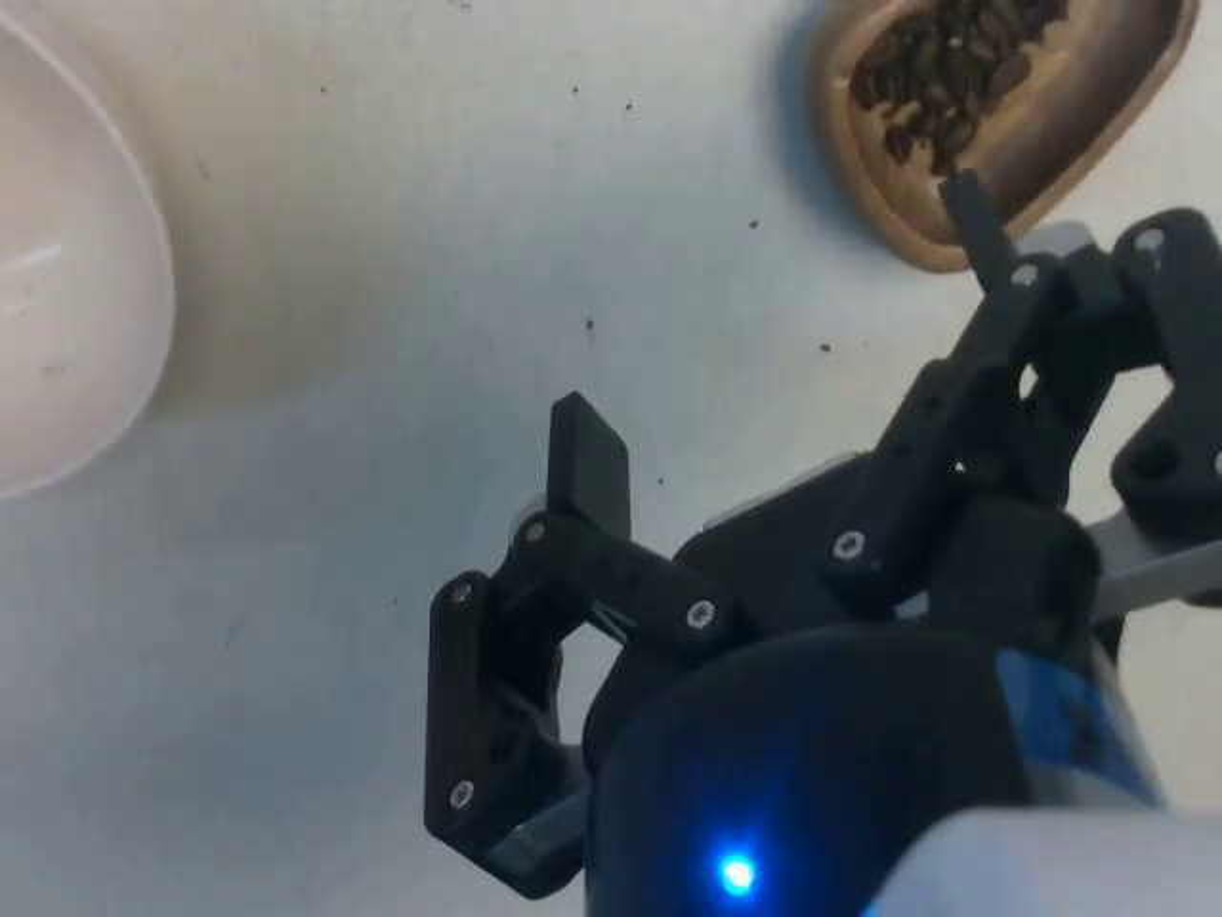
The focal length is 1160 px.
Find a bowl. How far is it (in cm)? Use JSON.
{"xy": [86, 268], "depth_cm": 28.7}
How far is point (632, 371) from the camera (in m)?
0.327
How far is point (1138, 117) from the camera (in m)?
0.281
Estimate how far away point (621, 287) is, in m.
0.312
